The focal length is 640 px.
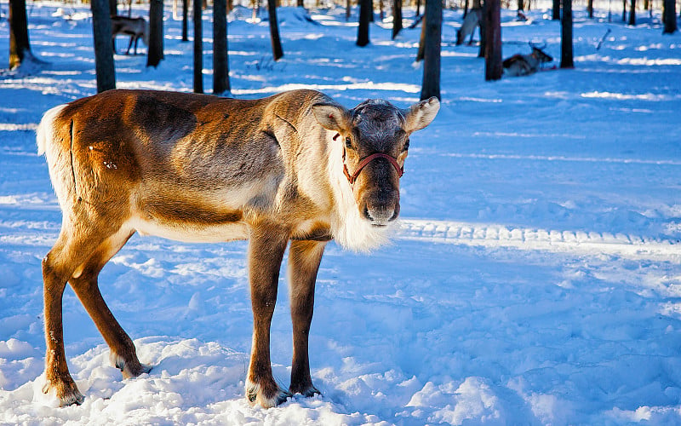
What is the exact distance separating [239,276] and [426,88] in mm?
10387

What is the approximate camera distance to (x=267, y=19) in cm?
4162

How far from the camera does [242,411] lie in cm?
383

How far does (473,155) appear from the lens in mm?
10805

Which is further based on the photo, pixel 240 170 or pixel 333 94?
pixel 333 94

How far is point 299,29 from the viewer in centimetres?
3728

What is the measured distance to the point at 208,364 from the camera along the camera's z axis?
439 cm

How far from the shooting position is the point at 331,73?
70.5 feet

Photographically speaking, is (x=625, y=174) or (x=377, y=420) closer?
(x=377, y=420)

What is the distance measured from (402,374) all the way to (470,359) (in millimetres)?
533

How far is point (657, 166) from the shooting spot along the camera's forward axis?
32.1ft

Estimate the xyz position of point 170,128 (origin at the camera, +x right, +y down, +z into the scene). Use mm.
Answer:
(-1096, -547, 4152)

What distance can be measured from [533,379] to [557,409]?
0.36m

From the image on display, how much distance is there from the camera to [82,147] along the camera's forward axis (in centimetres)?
406

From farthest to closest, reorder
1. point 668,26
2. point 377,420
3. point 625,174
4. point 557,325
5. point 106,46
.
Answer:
point 668,26 → point 106,46 → point 625,174 → point 557,325 → point 377,420

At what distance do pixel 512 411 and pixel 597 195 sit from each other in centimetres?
522

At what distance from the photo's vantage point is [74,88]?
55.7 feet

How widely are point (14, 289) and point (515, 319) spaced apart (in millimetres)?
4238

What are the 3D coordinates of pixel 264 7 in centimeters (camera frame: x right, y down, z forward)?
(-644, -1737, 5434)

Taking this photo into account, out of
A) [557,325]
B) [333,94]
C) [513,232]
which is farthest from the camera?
[333,94]

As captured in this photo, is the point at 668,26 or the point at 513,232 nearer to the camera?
the point at 513,232

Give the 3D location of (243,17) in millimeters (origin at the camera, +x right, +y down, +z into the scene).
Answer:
(-7165, -14361, 47281)

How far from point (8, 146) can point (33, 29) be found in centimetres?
2677
